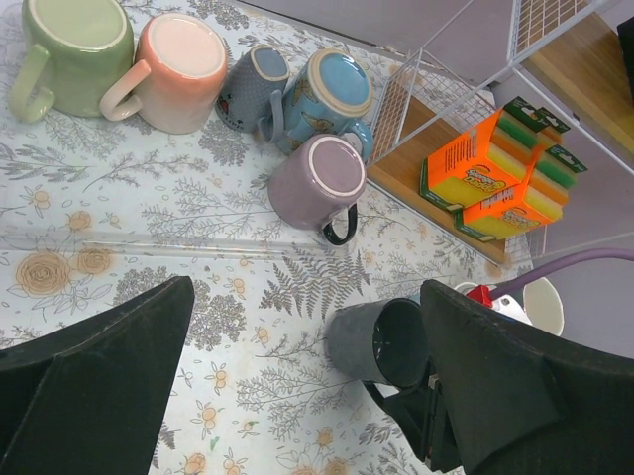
Operator: Need the closer of the surface at (572,94) and the surface at (334,33) to the camera.
A. the surface at (334,33)
B. the surface at (572,94)
Robot: B.
Operator: Between the surface at (628,229) and the surface at (352,243), which is nearer the lens?
A. the surface at (352,243)
B. the surface at (628,229)
Robot: A.
Operator: Any idea how far the surface at (352,243) is from the surface at (536,250)?
A. 9.0 cm
B. 40.3 cm
C. 4.3 cm
D. 19.1 cm
Robot: B.
Operator: What's the camera depth reading for the surface at (254,301)?
A. 90.2 cm
B. 42.6 cm
C. 191.2 cm
Robot: B.
Operator: Check: the surface at (536,250) nearer than 40 cm to camera?
A. Yes
B. No
Robot: B.
Operator: Depth estimate for the surface at (350,302), please.
A. 97.4 cm
B. 48.4 cm
C. 196.0 cm
Robot: B.
Operator: Find the distance between the surface at (350,302) and the surface at (628,229).
A. 47.4 cm
B. 70.7 cm
C. 31.8 cm
D. 105.3 cm
Robot: A.
